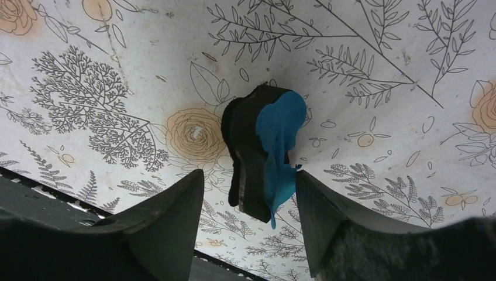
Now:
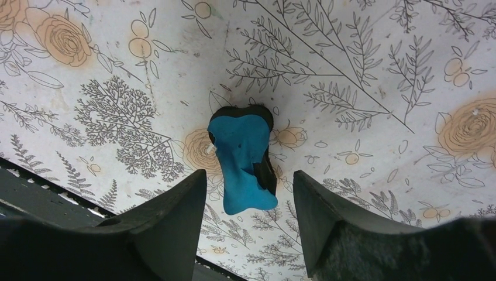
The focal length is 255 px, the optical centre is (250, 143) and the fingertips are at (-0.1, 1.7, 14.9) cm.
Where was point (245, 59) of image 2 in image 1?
[231, 18]
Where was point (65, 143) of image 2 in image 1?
[27, 131]
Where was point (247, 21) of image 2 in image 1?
out of view
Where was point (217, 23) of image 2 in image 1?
out of view
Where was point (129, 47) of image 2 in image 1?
[83, 6]
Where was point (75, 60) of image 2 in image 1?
[19, 27]
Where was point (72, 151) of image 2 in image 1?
[38, 140]
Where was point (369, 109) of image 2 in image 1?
[389, 79]
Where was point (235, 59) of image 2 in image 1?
[219, 19]
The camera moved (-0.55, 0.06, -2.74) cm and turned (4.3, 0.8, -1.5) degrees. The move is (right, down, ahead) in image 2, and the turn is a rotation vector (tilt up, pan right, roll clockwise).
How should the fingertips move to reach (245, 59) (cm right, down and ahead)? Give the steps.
Same point in image 1: (231, 18)
Lens distortion: small
Without the rotation = (231, 18) rotated by (-4.3, -0.8, 1.5) degrees = (231, 40)
Disparity in y = 40 - 59 = -19 px
Pixels from centre = 40 - 143 = -103 px
Depth = (focal length × move down - pixels from centre × move ahead) / disparity = (255 × 0.06 - (-103) × (-2.74)) / (-19) = (15.3 - 282.22) / (-19) = -266.92 / (-19) = 14.0 cm
Right of the camera = (x - centre x) × depth / focal length = (245 - 250) × 14.0 / 255 = -0.3 cm
Down from the camera = (y - centre y) × depth / focal length = (59 - 143) × 14.0 / 255 = -4.6 cm
Offset = (right, down, depth) - fingertips = (-0.3, -4.6, 14.0) - (-0.1, 1.7, 14.9) = (-0.2, -6.3, -0.9) cm
Would the fingertips close on that exact spot? no
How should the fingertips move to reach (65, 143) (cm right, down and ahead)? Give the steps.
Same point in image 1: (27, 131)
Lens distortion: small
Without the rotation = (27, 131) rotated by (-4.3, -0.8, 1.5) degrees = (21, 144)
Disparity in x = 21 - 65 = -44 px
Pixels from centre = 21 - 250 = -229 px
Depth = (focal length × move right - pixels from centre × move ahead) / disparity = (255 × (-0.55) - (-229) × (-2.74)) / (-44) = (-140.25 - 627.46) / (-44) = -767.71 / (-44) = 17.4 cm
Right of the camera ≈ -12.8 cm
Down from the camera ≈ 0.0 cm
Offset = (right, down, depth) - fingertips = (-12.8, 0.0, 17.4) - (-0.1, 1.7, 14.9) = (-12.7, -1.7, 2.5) cm
Would the fingertips close on that exact spot? no
